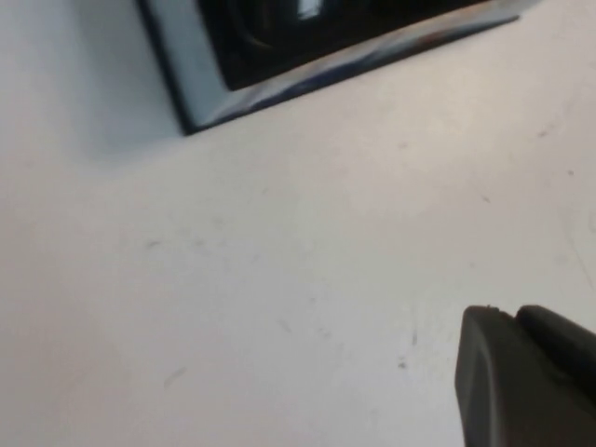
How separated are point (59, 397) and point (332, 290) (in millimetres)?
91

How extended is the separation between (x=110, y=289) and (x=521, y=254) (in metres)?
0.15

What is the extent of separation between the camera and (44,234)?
170 millimetres

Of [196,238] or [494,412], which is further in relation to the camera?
[196,238]

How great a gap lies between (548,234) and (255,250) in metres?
0.12

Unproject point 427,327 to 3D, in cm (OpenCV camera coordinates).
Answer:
(4.9, 3.5, 20.6)

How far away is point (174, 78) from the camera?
19.0cm

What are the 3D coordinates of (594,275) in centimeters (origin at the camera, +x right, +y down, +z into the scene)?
(12.4, 1.8, 23.5)

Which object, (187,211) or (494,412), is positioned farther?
(187,211)

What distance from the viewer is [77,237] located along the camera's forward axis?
169 millimetres

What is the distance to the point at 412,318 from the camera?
204mm

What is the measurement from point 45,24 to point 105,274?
78mm

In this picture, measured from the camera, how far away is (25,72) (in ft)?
0.55

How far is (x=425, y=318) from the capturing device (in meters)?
0.21

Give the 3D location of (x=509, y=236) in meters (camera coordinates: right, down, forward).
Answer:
(0.085, 0.002, 0.222)

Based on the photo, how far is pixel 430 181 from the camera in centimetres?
21.3

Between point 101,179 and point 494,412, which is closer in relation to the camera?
point 494,412

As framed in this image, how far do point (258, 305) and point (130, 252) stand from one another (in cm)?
4.4

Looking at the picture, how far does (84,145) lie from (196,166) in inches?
1.34

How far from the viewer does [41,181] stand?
0.17 m

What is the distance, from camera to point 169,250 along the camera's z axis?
6.97 inches
